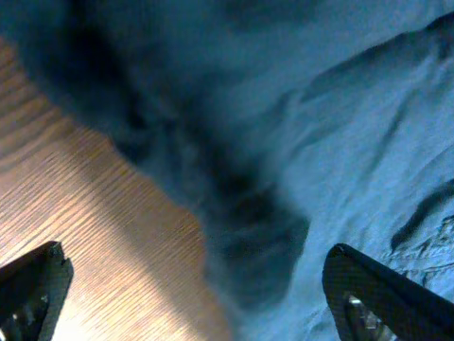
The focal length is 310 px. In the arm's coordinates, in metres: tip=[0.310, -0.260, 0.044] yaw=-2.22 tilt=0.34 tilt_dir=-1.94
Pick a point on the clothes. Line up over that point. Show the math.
Clothes: pixel (349, 124)
Where the gripper would land: (156, 204)
Gap right in the image ≈ 0.084 m
Gap up in the image ≈ 0.038 m
Image right, in the arm's axes = (cos(yaw), sin(yaw)) = (cos(-2.22), sin(-2.22)) = (-0.605, -0.797)
Image up, in the arm's axes = (-sin(yaw), cos(yaw)) = (0.797, -0.605)
Move = gap right × image right + gap up × image up = 0.084 × (-0.605, -0.797) + 0.038 × (0.797, -0.605) = (-0.021, -0.090) m
Goal = tip + move = (0.310, -0.260) + (-0.021, -0.090) = (0.289, -0.350) m
Distance to move = √((-0.021)² + (-0.090)²) = 0.092 m
Lined up before the move (within 0.02 m)? 0.092 ≥ 0.02, so no
